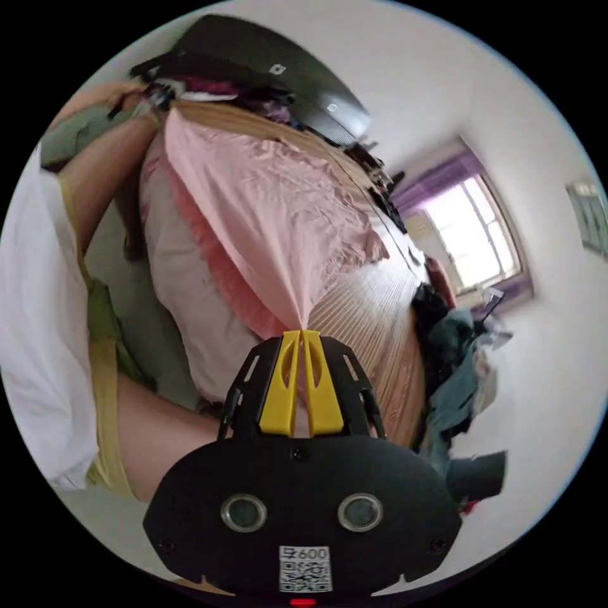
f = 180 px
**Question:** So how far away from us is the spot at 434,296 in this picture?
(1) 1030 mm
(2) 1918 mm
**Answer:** 1

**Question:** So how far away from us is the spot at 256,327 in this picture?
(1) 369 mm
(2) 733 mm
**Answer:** 1

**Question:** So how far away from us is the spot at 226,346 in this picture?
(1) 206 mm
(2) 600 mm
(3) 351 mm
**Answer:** 3

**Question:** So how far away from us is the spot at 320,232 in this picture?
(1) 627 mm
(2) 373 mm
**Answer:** 1

